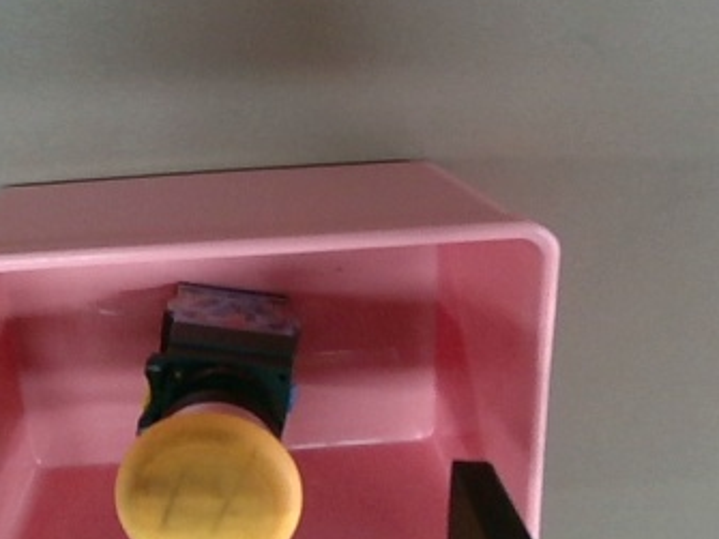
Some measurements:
Question: The pink bin at pixel x=524, y=351 or the yellow button at pixel x=211, y=488: which one is nearer the fingertips?
Answer: The yellow button

